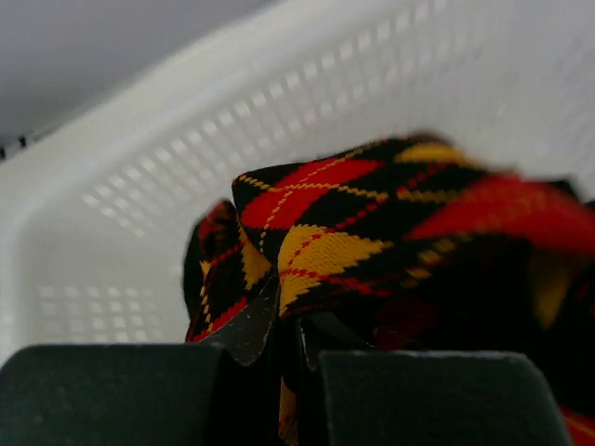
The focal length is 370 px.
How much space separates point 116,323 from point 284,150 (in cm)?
15.5

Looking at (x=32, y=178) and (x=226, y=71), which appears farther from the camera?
(x=32, y=178)

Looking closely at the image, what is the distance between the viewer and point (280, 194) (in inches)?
4.92

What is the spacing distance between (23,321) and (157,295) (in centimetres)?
8.8

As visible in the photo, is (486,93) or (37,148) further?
(37,148)

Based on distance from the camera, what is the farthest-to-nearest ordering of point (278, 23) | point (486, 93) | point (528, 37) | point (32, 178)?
point (32, 178), point (278, 23), point (486, 93), point (528, 37)

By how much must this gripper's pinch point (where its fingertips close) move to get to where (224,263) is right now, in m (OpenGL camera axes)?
(-0.028, 0.004, -0.011)

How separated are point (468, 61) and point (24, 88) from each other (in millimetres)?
447

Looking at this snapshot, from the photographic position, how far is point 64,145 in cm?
35.4

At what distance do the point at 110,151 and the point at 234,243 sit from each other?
93mm

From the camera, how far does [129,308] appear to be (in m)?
0.24

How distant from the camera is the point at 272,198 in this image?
126mm

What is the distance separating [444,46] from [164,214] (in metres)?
0.19

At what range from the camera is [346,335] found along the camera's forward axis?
0.08 metres

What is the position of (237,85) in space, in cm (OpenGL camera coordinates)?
(-3.0, 7.1, -18.3)

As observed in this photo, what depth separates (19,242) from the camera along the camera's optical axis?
0.20 m

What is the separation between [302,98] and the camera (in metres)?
0.20

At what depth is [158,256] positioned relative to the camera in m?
0.27

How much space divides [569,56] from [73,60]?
0.44 meters

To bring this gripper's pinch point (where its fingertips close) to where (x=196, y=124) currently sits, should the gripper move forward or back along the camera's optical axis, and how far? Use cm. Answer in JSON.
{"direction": "forward", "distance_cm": 4.3}

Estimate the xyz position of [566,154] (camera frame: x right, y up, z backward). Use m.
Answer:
(0.154, 0.041, -0.205)

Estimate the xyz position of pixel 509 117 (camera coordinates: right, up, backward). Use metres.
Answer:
(0.133, 0.068, -0.227)

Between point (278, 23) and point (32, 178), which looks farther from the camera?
point (32, 178)

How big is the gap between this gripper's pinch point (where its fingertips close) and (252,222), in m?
0.03

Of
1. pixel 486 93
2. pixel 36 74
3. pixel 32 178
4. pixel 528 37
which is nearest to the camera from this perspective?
pixel 528 37

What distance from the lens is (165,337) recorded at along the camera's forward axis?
25.5 centimetres

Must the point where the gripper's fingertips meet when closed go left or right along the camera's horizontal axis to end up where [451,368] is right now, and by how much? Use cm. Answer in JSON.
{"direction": "right", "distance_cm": 1.8}
